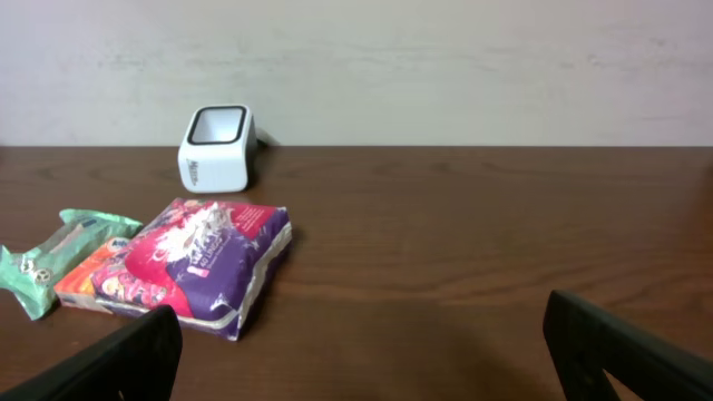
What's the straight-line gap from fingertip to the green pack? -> About 352 millimeters
